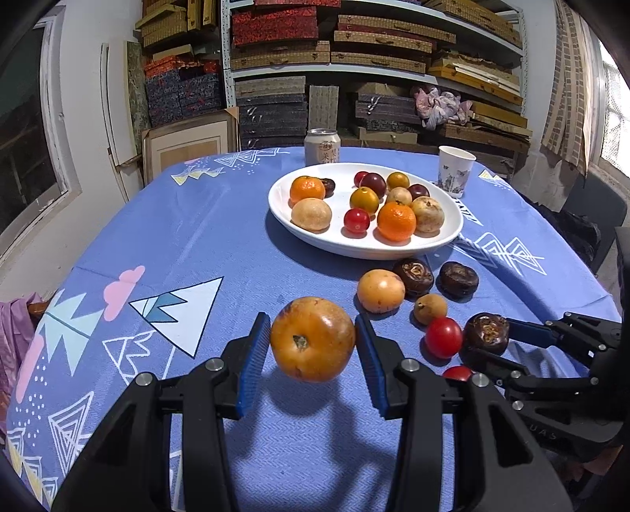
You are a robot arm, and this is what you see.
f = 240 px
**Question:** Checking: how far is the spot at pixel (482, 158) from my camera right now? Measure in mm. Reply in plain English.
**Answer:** Seen from the camera, the spot at pixel (482, 158) lies at a depth of 1127 millimeters.

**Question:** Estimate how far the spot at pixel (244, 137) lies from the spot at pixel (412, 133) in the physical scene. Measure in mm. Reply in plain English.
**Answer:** The actual distance between the spot at pixel (412, 133) and the spot at pixel (244, 137) is close to 979 millimeters.

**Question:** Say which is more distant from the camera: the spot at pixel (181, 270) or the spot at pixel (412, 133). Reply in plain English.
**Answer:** Seen from the camera, of the spot at pixel (181, 270) and the spot at pixel (412, 133) the further one is the spot at pixel (412, 133).

